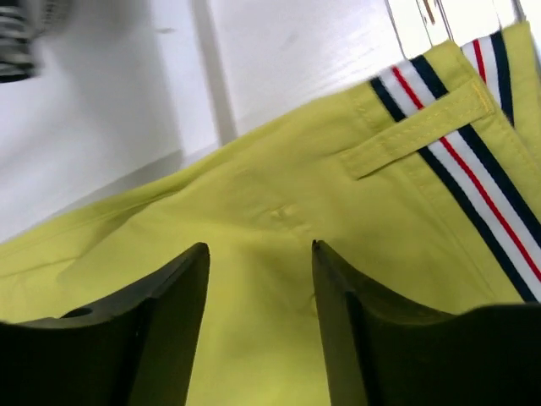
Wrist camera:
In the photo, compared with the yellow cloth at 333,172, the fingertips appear lower.
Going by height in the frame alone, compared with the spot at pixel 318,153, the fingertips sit lower.
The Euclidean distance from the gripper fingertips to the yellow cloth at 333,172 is 0.053 m.
